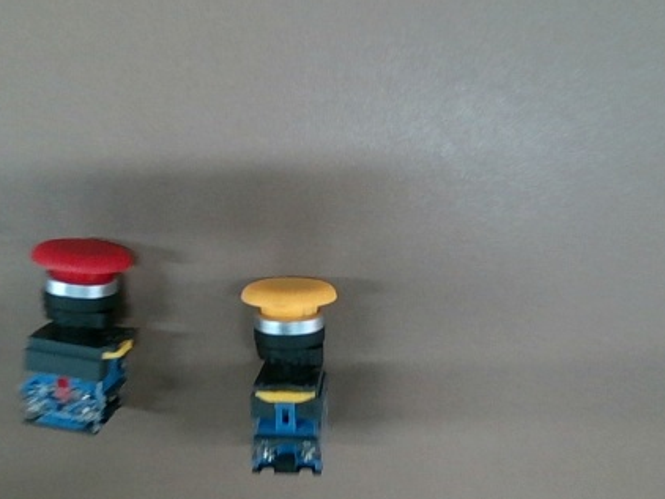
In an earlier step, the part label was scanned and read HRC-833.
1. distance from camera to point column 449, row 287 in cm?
27.0
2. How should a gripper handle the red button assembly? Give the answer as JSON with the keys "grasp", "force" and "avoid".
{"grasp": "hold the dark housing from its sides", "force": "gentle but firm", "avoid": "pressing the cap or squeezing the exposed metal terminals"}
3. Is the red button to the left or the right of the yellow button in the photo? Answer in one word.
Left
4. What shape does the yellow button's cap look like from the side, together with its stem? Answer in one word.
Mushroom
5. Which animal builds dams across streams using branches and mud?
The beaver
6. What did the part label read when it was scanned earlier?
The part label read HRC-833.
